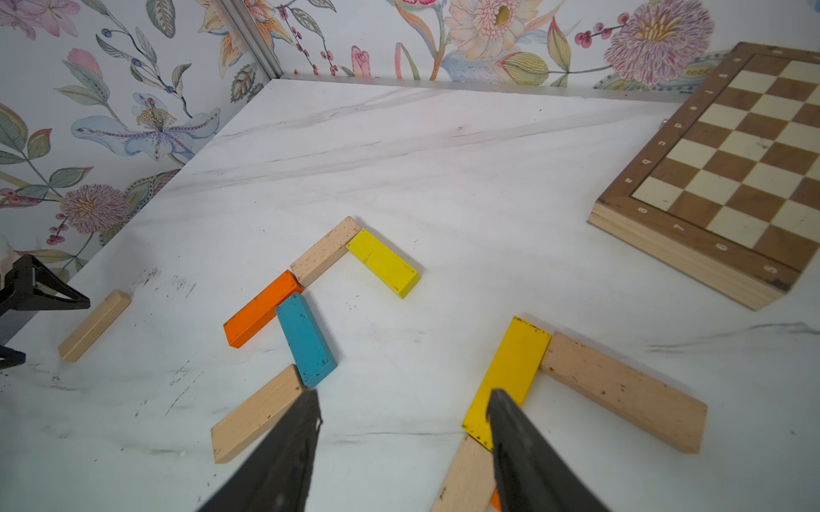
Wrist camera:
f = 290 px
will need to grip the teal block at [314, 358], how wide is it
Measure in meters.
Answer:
About 0.033 m across.
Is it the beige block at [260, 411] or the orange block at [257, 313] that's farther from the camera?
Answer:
Farther: the orange block
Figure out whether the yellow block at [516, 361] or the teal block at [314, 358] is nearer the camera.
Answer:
The yellow block.
